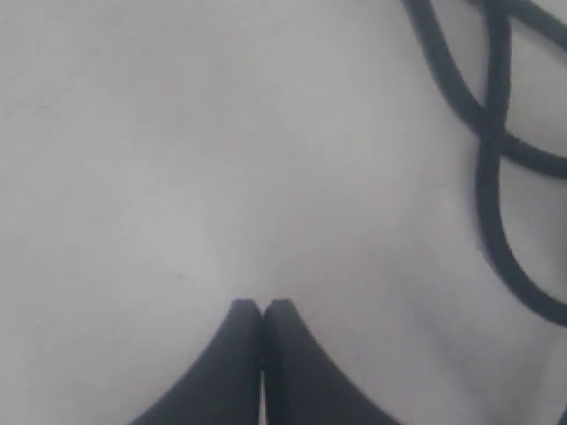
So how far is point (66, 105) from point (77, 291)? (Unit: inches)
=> 2.7 in.
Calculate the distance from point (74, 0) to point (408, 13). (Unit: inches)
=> 5.0 in.
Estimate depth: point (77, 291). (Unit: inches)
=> 7.9 in.
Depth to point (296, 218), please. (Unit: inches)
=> 7.8 in.
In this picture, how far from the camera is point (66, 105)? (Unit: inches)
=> 8.4 in.
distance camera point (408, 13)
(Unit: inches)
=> 8.2 in.
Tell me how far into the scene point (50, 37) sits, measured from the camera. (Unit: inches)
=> 8.6 in.
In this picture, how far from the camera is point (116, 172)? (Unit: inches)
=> 8.1 in.
